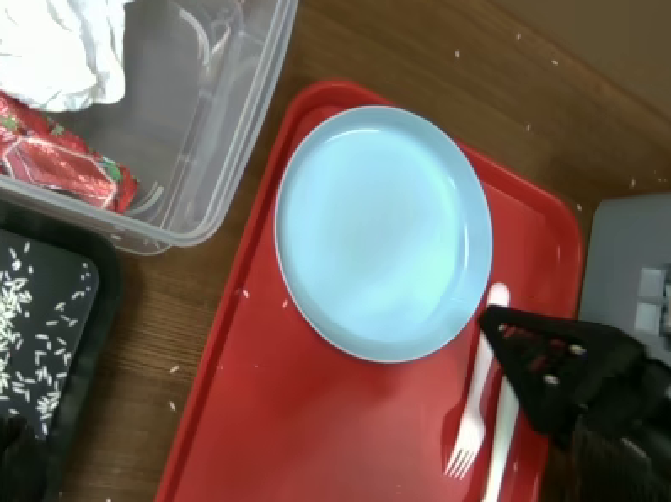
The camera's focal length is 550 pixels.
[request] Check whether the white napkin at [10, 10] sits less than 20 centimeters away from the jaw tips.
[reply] no
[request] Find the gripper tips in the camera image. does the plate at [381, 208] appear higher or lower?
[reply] higher
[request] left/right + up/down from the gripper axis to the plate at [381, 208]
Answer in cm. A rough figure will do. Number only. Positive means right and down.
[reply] [6, 8]
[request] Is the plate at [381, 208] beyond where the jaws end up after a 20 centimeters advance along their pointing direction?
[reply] yes
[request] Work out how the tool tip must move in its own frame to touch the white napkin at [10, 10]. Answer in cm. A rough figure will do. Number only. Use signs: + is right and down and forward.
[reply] [-15, -6, 24]
